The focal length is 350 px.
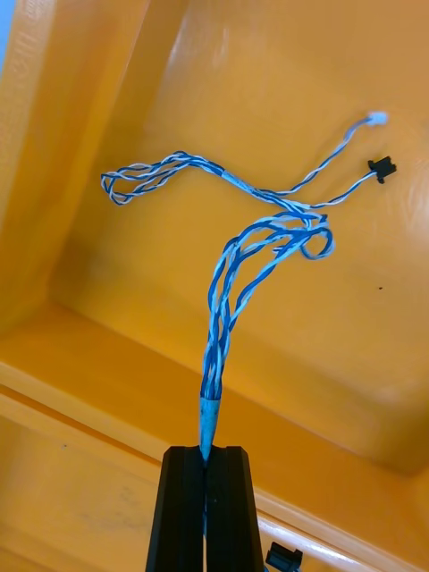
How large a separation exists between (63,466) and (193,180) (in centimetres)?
27.3

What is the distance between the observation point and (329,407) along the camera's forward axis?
0.250 m

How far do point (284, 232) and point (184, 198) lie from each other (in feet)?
0.204

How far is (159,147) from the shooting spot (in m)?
0.201

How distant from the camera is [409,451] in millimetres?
255

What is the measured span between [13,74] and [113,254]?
4.47 inches

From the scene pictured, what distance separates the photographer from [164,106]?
193 millimetres

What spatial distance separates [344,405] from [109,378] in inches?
6.38

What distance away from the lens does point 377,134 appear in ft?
0.602

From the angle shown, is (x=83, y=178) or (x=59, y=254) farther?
(x=59, y=254)

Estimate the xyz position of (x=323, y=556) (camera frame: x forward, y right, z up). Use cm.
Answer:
(21.3, 7.1, -16.6)

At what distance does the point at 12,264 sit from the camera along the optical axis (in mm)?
186

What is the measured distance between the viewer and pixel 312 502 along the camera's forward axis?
20.8 cm

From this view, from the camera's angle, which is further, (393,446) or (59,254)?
(393,446)

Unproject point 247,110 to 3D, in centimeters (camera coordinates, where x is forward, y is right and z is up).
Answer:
(18.8, 2.2, 9.4)

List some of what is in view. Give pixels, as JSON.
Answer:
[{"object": "twisted cable", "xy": [234, 268]}]

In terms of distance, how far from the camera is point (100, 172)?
211 millimetres

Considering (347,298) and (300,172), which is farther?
(347,298)
